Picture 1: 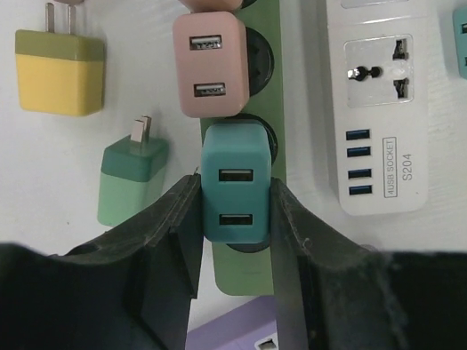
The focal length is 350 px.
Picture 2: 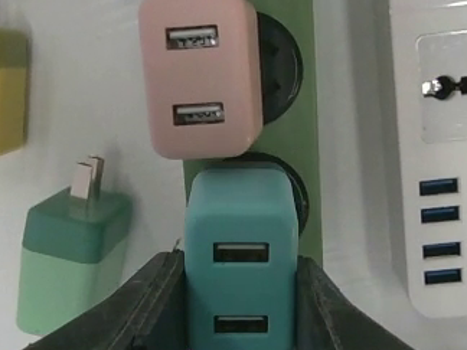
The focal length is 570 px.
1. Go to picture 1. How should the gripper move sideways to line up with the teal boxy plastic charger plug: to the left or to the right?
Left.
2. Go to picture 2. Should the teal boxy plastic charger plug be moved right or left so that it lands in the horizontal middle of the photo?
Right.
